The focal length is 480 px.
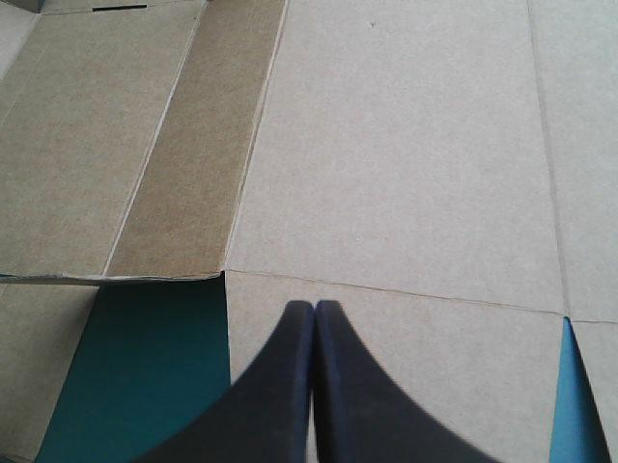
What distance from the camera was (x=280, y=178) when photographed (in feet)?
1.05

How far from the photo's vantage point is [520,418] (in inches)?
8.90

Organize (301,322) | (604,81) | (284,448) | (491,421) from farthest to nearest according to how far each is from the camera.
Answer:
(604,81), (491,421), (301,322), (284,448)

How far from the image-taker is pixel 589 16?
34.1 cm

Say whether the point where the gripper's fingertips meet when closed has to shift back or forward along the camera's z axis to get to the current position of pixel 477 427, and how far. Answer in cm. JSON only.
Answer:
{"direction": "forward", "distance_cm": 10.5}

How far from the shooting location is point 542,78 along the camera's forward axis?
1.059 feet

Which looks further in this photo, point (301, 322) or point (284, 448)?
point (301, 322)

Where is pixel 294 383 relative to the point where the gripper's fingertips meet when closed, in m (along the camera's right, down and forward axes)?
(-0.004, -0.003, -0.041)

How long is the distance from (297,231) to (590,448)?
182 mm

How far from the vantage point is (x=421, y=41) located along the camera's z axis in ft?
1.19

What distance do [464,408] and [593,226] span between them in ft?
0.41

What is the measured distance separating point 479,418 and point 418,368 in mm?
35

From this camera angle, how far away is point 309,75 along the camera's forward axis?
366mm

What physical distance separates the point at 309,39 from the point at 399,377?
27.0 cm

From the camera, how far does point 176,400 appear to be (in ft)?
0.84

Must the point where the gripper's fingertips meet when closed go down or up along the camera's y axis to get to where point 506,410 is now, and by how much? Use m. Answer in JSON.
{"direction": "down", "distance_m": 0.064}

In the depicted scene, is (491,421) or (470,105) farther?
(470,105)

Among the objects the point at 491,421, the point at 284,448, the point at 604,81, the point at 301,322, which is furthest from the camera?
the point at 604,81

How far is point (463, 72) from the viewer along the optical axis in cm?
33.8

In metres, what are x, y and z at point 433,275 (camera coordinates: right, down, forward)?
(0.070, 0.037, 0.269)

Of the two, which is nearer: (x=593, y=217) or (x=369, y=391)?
(x=369, y=391)

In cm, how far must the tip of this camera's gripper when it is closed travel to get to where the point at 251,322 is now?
15.5

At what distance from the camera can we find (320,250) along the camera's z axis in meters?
0.29

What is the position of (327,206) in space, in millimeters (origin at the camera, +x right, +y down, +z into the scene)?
(13, -1, 304)

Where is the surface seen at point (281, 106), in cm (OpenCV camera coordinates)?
(-2.0, -7.6, 35.5)

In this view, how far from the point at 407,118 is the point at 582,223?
0.12m

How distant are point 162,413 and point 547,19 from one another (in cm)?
36.1
